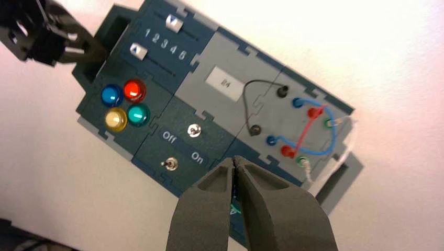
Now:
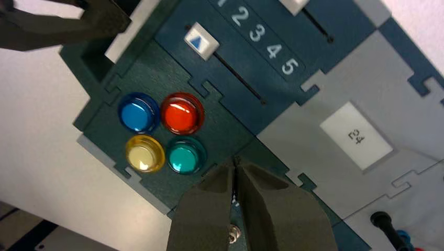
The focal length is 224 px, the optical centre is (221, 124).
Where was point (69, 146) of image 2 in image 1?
[79, 164]
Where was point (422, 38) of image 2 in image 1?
[286, 58]
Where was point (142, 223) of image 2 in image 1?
[131, 224]
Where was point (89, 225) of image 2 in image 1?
[89, 235]
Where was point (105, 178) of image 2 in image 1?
[104, 186]
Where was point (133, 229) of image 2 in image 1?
[124, 232]
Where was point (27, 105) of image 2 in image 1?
[54, 138]
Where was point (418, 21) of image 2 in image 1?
[280, 50]
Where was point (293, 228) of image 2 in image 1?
on the gripper
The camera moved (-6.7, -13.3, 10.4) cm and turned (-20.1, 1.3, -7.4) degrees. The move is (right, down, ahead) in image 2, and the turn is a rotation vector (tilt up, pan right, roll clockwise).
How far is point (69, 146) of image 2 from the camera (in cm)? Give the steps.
Match in image 1: (79, 164)
Lens distortion: small
With the camera's turn undone = (79, 164) rotated by (20.1, -1.3, 7.4) degrees = (71, 65)
Parallax in y = 65 − 146 = -81 px
Pixels from centre = 65 − 124 = -59 px
Depth = (focal length × move down − pixels from centre × move ahead) ÷ parallax = (224 × (-13.3) − (-59) × 10.4) ÷ (-81) = (-2979.2 − (-613.6)) ÷ (-81) = -2365.6 ÷ (-81) = 29.2 cm
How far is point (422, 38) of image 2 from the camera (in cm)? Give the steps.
Match in image 1: (286, 58)
Lens distortion: small
With the camera's turn undone = (286, 58) rotated by (20.1, -1.3, 7.4) degrees = (307, -29)
Parallax in x = 307 − 422 = -115 px
Pixels from centre = 307 − 221 = 86 px
Depth = (focal length × move right − pixels from centre × move ahead) ÷ parallax = (224 × (-6.7) − 86 × 10.4) ÷ (-115) = (-1500.8 − 894.4) ÷ (-115) = -2395.2 ÷ (-115) = 20.8 cm
